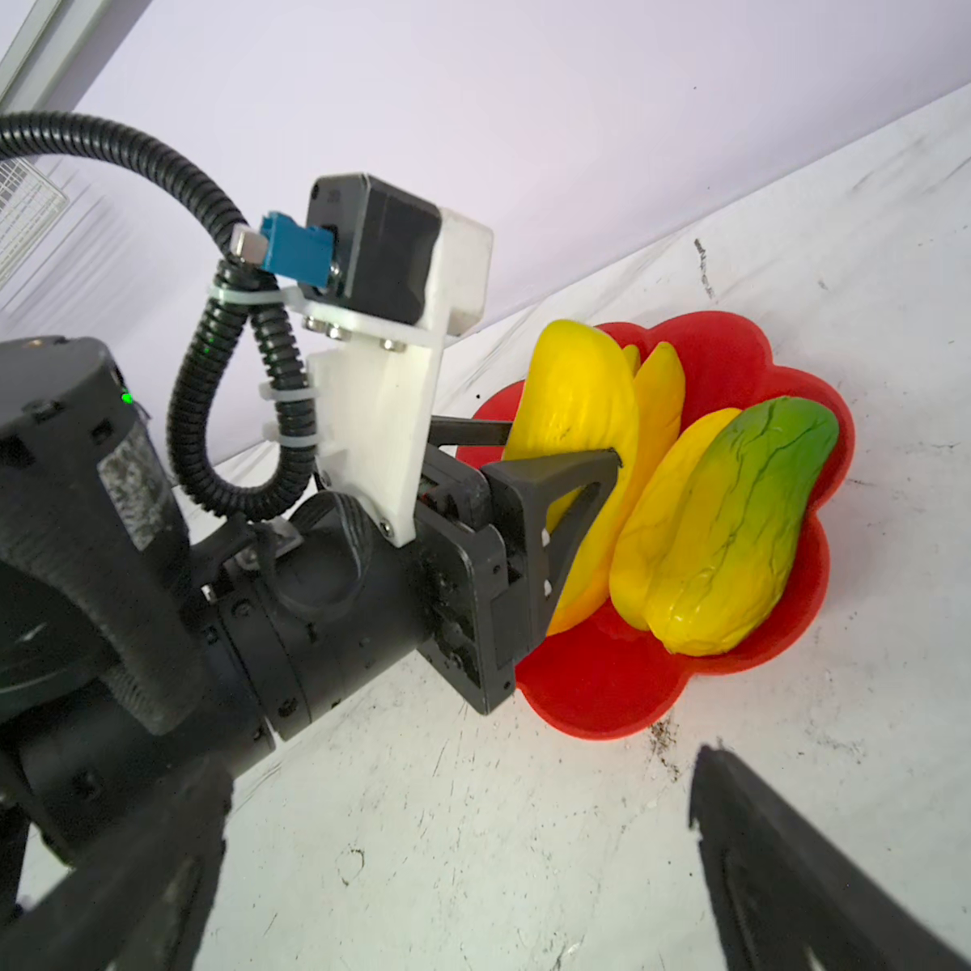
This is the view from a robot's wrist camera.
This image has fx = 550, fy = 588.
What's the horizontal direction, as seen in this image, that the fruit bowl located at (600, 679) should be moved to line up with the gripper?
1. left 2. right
1.
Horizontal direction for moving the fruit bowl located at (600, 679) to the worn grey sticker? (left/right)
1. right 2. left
2.
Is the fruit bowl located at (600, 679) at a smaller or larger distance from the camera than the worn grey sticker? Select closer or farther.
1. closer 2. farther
2.
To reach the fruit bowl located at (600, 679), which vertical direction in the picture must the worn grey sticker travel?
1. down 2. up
1.
